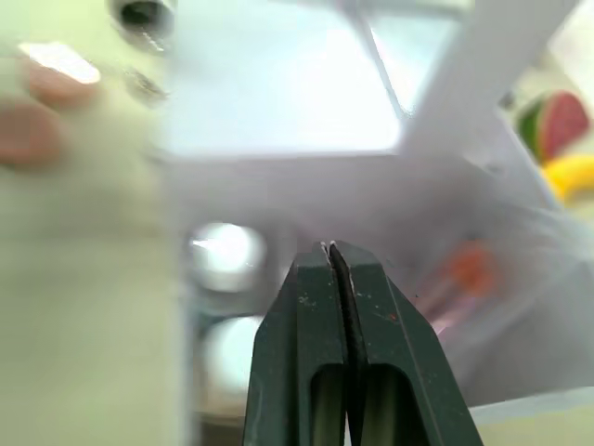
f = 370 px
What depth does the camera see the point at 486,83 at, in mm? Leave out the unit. 145
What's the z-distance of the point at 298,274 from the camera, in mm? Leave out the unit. 74
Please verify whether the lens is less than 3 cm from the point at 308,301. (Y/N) N
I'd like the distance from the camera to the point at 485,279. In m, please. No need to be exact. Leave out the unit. 0.20
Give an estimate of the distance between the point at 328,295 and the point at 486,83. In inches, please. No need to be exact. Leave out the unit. 5
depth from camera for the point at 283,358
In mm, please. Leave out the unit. 59
